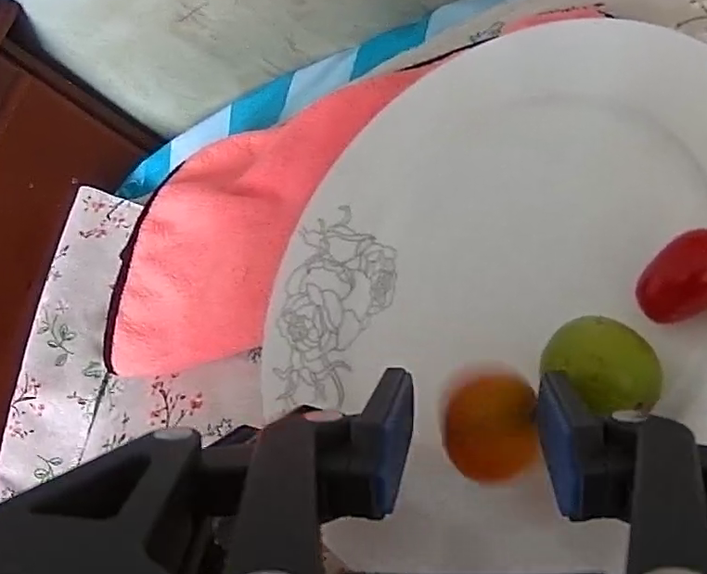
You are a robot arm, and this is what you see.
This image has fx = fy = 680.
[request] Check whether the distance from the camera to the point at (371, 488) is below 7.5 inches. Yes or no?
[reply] yes
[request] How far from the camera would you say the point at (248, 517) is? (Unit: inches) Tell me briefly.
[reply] Roughly 2.9 inches.
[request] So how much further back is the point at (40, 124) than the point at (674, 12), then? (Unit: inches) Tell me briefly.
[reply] by 9.3 inches
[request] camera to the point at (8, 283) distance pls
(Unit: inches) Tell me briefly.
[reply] It's 17.3 inches away.
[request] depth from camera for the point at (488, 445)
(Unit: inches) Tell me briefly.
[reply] Somewhere near 5.2 inches.
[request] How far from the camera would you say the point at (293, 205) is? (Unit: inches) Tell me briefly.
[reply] Maybe 12.0 inches.
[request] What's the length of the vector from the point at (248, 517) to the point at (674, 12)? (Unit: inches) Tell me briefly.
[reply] roughly 9.6 inches
